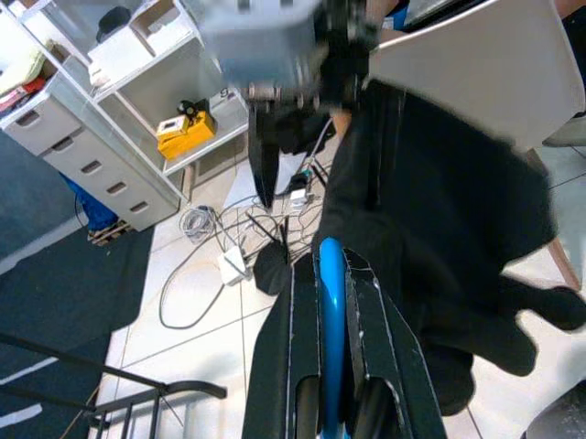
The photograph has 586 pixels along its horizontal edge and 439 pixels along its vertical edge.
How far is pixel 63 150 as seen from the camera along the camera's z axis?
1435 mm

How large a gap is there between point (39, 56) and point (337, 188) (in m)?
1.659

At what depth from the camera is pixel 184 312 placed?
1.313 metres

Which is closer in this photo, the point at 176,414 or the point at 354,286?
the point at 354,286

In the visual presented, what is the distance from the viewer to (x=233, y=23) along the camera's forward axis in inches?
5.20

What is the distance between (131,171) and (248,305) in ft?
2.640

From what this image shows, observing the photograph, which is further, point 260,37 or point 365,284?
point 260,37

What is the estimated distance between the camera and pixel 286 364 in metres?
0.065

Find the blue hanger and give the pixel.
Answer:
(330, 303)

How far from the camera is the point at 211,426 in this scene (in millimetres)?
1003

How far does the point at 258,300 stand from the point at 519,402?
740mm

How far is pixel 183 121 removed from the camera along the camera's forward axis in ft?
5.298

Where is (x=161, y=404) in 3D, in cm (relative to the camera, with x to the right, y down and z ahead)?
(-40.8, 56.8, 111.2)

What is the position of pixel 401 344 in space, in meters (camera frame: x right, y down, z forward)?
(0.020, 0.024, 0.070)

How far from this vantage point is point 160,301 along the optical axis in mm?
1402

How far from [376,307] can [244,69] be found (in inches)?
4.31

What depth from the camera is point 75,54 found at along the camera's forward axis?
4.987 ft

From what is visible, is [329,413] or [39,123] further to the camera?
[39,123]
